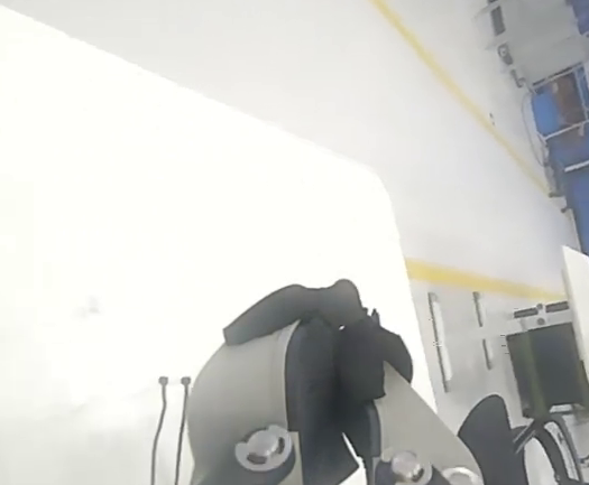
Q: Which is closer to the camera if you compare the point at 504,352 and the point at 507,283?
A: The point at 504,352.
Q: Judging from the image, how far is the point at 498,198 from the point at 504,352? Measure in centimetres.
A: 147 cm.
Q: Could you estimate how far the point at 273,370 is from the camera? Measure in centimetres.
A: 11 cm.
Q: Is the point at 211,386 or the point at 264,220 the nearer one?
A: The point at 211,386.
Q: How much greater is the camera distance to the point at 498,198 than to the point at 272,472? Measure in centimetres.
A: 396 cm.
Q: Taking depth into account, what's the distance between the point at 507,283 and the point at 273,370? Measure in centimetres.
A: 391 cm.
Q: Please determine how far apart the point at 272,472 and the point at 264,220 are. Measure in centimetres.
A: 41 cm.
